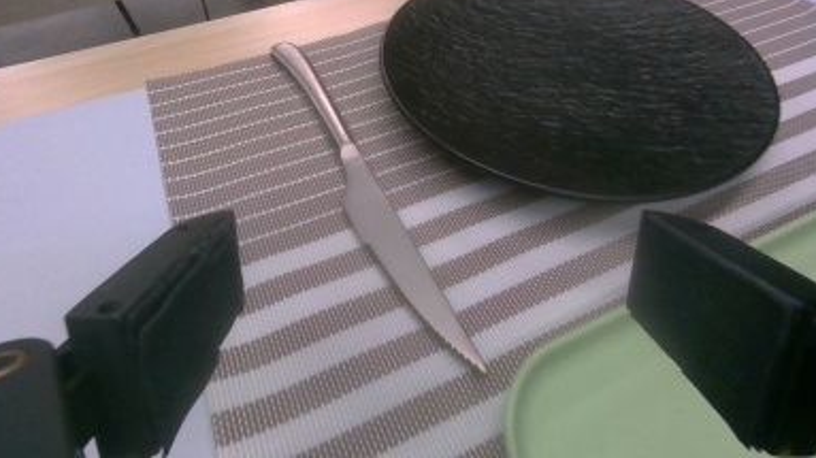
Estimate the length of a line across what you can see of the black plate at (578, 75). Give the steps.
Actual size ≈ 20.2 cm
Edges: (382, 43), (779, 122)
Size in pixels = √((779 − 382)² + (122 − 43)²) = 405 px
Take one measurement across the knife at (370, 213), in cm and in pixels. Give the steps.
Actual size ≈ 2.0 cm
Edges: (352, 224), (389, 202)
Size in pixels = √((389 − 352)² + (224 − 202)²) = 43 px
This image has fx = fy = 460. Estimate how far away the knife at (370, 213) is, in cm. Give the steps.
Depth = focal length × actual size ÷ size in pixels = 460 × 2.0 ÷ 43 = 21.4 cm
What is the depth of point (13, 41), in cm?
141.2
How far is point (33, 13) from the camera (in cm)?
105.7
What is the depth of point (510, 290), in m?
0.190
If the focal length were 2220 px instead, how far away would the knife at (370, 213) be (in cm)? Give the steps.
Depth = focal length × actual size ÷ size in pixels = 2220 × 2.0 ÷ 43 = 103.3 cm
